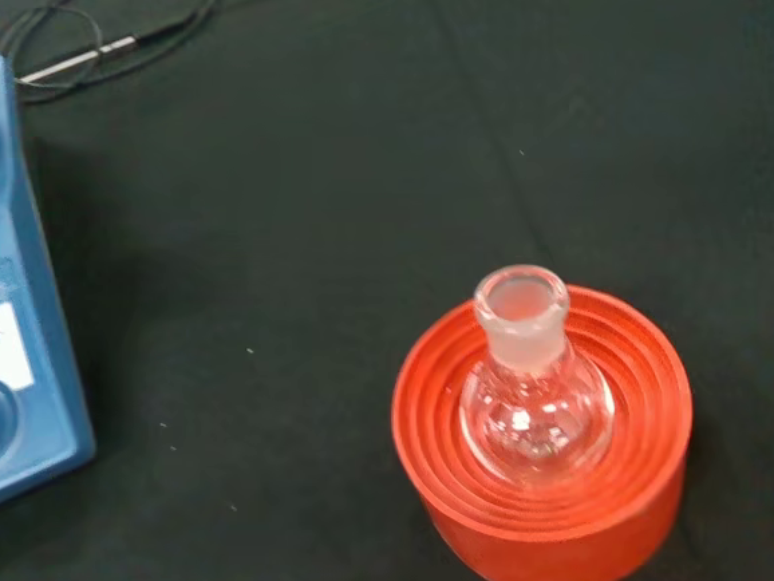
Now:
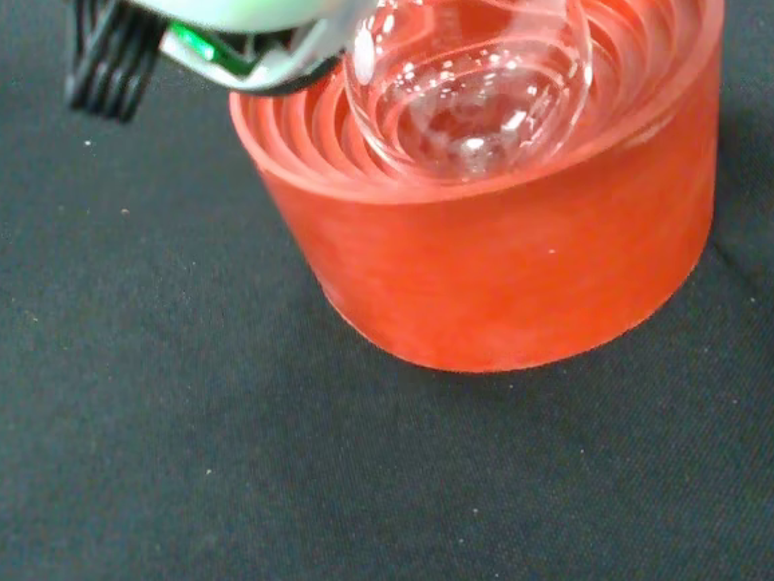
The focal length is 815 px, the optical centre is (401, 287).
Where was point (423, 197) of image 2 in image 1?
[514, 536]
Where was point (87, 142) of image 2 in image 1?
[253, 350]
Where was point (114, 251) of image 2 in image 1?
[284, 454]
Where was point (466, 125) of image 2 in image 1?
[532, 459]
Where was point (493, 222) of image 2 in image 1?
[551, 550]
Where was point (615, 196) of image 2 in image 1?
[619, 535]
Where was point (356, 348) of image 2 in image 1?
[453, 562]
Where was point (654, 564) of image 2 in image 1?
out of view
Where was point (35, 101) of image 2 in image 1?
[208, 301]
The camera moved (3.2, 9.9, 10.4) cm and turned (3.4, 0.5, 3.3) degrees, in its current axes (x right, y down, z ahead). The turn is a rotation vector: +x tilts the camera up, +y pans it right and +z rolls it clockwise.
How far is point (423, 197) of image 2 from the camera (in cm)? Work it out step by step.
Same point in image 1: (514, 536)
Lens distortion: small
With the camera's turn undone = (514, 536) rotated by (-3.4, -0.5, -3.3) degrees = (525, 583)
Shift in y = 583 − 197 = 386 px
Pixels from centre = 583 − 287 = 296 px
Depth = (focal length × move down − pixels from centre × move ahead) / shift = (815 × 9.9 − 296 × 10.4) / 386 = (8068.5 − 3078.4) / 386 = 4990.1 / 386 = 12.9 cm
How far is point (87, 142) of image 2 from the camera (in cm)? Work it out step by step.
Same point in image 1: (253, 350)
Lens distortion: small
With the camera's turn undone = (253, 350) rotated by (-3.4, -0.5, -3.3) degrees = (250, 408)
Shift in y = 408 − 142 = 266 px
Pixels from centre = 408 − 287 = 121 px
Depth = (focal length × move down − pixels from centre × move ahead) / shift = (815 × 9.9 − 121 × 10.4) / 266 = (8068.5 − 1258.4) / 266 = 6810.1 / 266 = 25.6 cm
